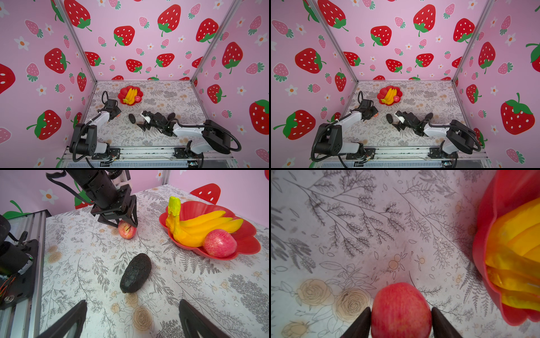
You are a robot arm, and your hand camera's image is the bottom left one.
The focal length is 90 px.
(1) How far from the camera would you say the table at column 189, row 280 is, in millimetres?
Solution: Approximately 227 mm.
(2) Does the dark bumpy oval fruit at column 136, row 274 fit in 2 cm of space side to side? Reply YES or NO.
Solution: NO
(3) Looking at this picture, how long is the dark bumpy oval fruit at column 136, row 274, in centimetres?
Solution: Approximately 8.7 cm.
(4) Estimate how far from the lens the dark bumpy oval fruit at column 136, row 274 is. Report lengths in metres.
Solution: 0.189 m, roughly.
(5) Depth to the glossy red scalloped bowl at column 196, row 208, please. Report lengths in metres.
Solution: Close to 0.354 m.
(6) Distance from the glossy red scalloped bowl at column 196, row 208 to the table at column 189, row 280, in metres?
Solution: That's roughly 0.274 m.
